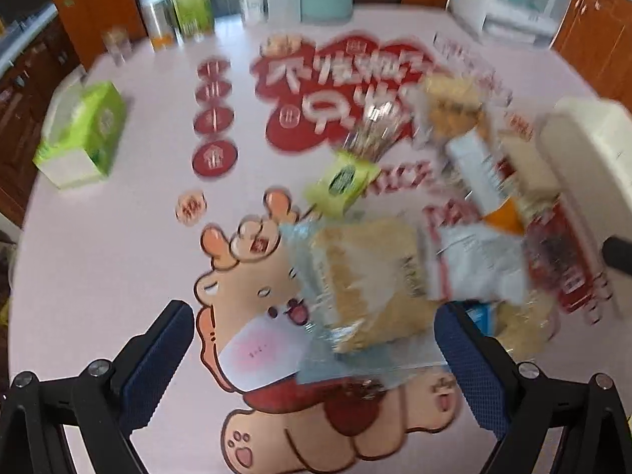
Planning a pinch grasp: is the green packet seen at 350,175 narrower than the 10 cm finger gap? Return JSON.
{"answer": true}

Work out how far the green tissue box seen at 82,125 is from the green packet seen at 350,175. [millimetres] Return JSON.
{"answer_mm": 323}

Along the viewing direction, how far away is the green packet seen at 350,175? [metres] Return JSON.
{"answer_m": 0.303}

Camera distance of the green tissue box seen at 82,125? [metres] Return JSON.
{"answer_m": 0.285}

